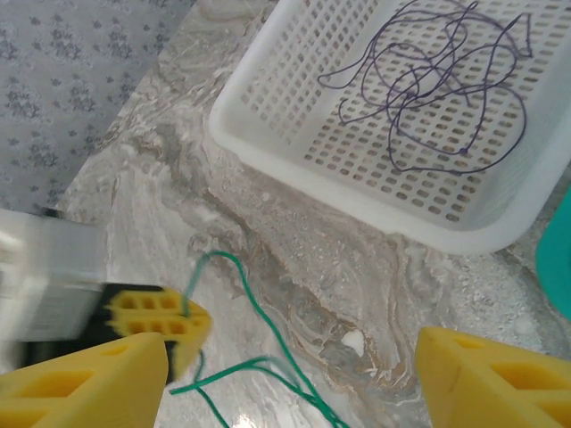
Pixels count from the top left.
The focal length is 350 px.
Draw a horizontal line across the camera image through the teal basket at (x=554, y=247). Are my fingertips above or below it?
below

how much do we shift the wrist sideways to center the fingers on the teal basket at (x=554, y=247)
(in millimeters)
right: 133 millimeters

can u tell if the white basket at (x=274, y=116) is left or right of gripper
left

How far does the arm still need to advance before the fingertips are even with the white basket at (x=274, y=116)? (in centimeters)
29.3 centimeters

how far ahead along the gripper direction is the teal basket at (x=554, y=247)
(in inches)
3.1 inches

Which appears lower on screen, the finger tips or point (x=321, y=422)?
point (x=321, y=422)

